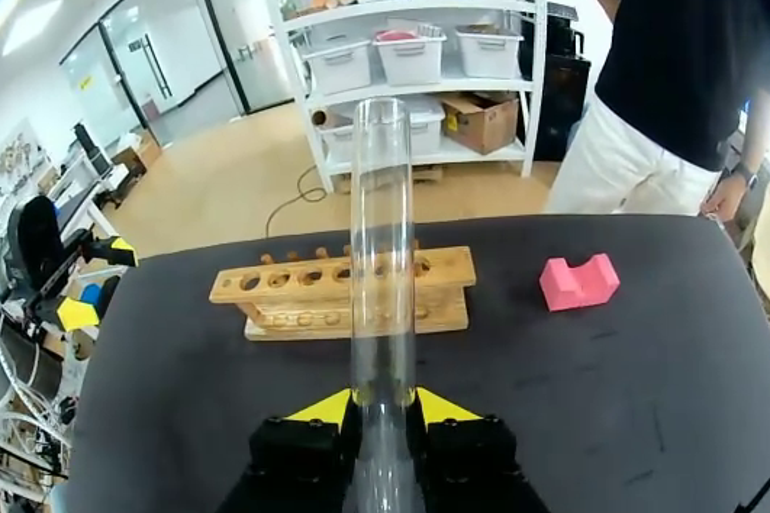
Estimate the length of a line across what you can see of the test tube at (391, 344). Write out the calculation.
Physical span ≈ 2.0 cm
Endpoints: (353, 344), (414, 344)
Span in pixels = 414 − 353 = 61 px
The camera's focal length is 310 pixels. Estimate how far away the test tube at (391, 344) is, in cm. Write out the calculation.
Distance = focal length × physical span / span in pixels = 310 × 2.0 / 61 = 10.2 cm
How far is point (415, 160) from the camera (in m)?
1.516
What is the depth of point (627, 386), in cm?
23.3
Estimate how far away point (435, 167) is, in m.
1.624
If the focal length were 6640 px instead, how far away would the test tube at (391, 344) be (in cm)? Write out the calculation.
Distance = focal length × physical span / span in pixels = 6640 × 2.0 / 61 = 217.7 cm
